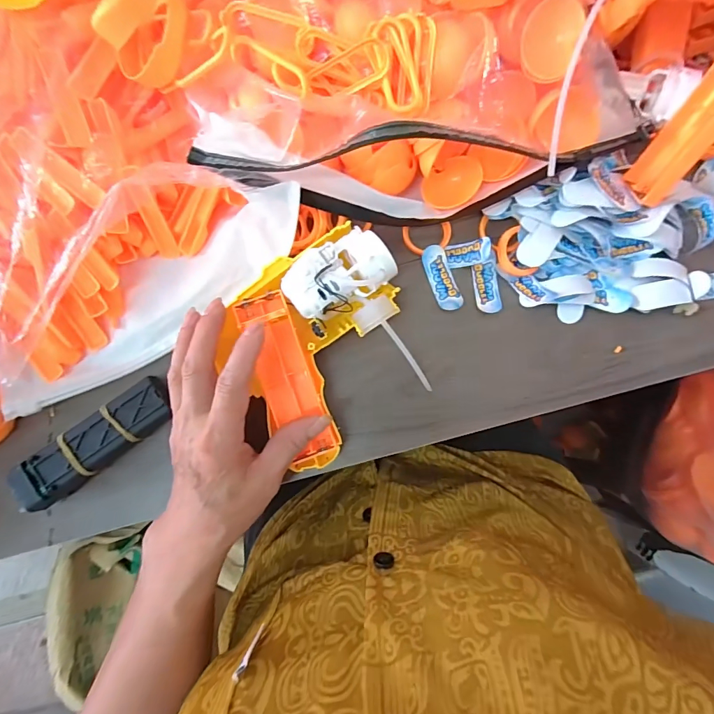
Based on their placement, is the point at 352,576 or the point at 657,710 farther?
the point at 352,576

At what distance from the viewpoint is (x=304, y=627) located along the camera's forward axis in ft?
0.712

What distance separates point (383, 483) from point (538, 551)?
0.381 ft

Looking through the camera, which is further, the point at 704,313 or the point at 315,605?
the point at 704,313

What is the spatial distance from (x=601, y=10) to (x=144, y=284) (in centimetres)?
33.9

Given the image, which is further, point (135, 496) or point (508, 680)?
point (135, 496)

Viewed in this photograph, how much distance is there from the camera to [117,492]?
31.5 centimetres

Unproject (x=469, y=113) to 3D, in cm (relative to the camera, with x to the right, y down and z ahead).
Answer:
(6.9, -14.9, 24.9)

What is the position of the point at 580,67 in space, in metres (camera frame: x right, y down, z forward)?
(0.136, -0.175, 0.244)

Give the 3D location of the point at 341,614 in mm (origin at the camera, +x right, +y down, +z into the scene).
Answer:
(-8, 141, 221)

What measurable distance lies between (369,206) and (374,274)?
0.183 ft

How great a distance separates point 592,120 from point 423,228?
0.411 ft

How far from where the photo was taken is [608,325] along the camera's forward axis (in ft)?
0.916

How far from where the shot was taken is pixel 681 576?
30.98 inches

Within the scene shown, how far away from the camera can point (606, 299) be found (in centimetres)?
27.9

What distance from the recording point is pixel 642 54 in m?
0.279

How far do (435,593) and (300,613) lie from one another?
0.247ft

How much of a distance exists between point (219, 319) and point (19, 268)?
0.454ft

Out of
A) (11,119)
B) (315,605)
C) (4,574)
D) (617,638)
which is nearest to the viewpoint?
(617,638)

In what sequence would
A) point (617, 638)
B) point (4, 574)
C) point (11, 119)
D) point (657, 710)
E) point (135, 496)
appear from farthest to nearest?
point (4, 574) > point (135, 496) > point (11, 119) > point (617, 638) > point (657, 710)

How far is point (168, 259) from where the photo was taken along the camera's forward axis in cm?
30.5

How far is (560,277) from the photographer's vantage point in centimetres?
28.7

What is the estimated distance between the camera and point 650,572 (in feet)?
2.796
